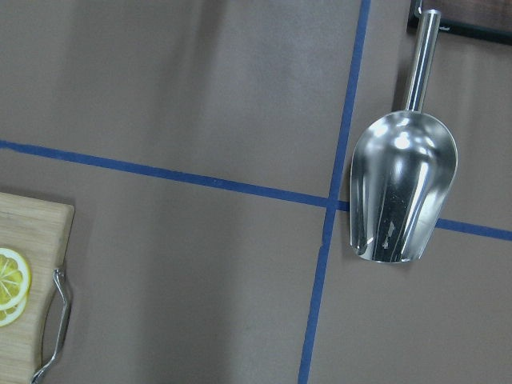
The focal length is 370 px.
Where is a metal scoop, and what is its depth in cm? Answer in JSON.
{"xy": [404, 160], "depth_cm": 34.2}
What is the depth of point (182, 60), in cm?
39.5
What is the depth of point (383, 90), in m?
0.39
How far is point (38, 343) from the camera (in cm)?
36.4
